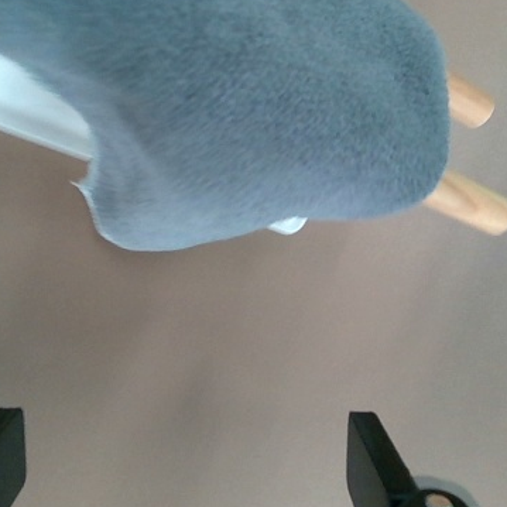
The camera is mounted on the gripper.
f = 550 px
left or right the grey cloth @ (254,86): right
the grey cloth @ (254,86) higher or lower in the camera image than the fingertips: higher
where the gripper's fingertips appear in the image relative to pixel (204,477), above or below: above
